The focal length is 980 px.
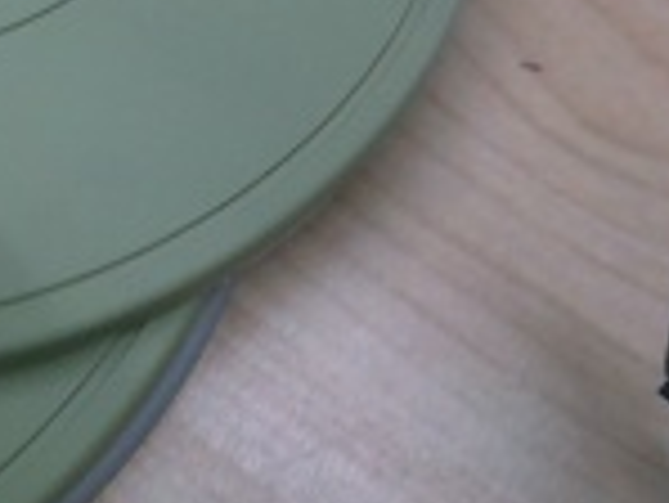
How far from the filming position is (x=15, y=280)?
105 millimetres

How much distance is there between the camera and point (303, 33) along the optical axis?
0.120 m

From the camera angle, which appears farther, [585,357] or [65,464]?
[585,357]

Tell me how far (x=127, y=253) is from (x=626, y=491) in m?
0.059

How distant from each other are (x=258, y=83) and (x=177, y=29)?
1.3 cm

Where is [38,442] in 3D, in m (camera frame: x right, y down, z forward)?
(-0.031, 0.020, 0.100)

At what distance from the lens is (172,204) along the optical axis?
111 millimetres

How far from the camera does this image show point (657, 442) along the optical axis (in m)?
0.117

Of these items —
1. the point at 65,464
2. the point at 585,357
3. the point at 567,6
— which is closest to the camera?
the point at 65,464

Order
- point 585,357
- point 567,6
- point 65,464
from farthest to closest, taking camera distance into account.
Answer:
1. point 567,6
2. point 585,357
3. point 65,464

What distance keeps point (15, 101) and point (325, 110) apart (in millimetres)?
38

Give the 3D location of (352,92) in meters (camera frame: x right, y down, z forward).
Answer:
(0.002, -0.019, 0.117)

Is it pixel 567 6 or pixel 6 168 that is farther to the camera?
pixel 567 6

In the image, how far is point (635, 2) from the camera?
0.142m

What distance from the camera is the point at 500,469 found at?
11.4 centimetres

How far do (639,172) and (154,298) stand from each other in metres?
0.064

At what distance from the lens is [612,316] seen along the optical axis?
0.122m

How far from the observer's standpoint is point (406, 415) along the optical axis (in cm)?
11.5

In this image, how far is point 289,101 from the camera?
4.59 inches

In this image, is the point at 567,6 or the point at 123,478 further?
the point at 567,6

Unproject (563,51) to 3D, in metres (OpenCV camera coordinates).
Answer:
(0.031, -0.027, 0.137)
